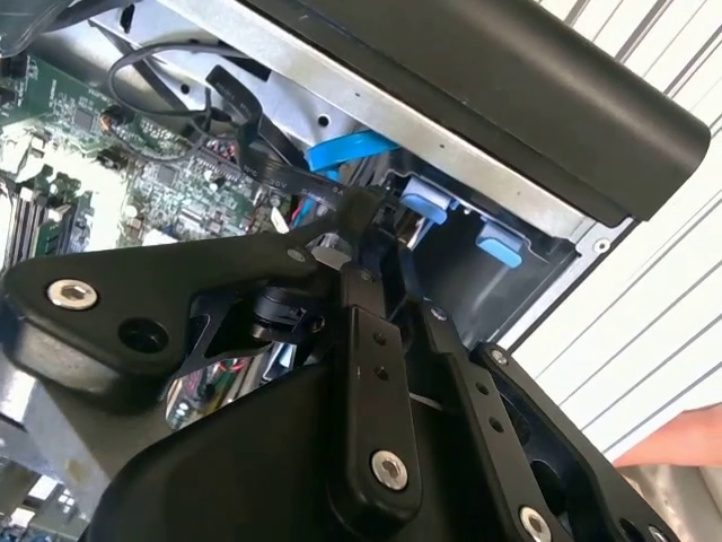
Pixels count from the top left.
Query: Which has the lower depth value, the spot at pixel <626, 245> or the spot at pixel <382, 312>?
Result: the spot at pixel <382, 312>
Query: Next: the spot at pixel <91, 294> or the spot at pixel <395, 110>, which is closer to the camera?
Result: the spot at pixel <91, 294>
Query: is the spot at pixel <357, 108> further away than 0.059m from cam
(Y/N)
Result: Y
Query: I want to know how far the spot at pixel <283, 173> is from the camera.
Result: ~0.117m
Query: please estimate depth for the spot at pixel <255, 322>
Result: ~0.108m
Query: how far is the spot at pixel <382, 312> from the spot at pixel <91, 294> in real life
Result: ~0.067m
